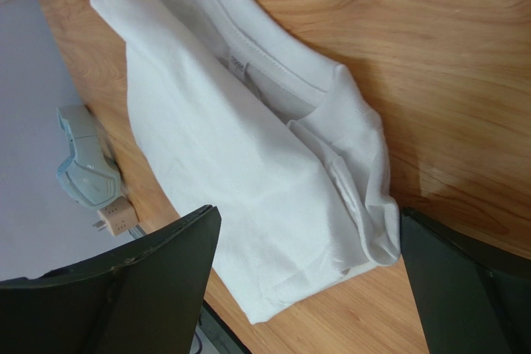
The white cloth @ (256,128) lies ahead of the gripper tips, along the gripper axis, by 0.04 m.
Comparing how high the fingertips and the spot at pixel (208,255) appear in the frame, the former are higher.
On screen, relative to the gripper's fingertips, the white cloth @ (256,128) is higher.
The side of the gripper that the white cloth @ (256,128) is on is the left.
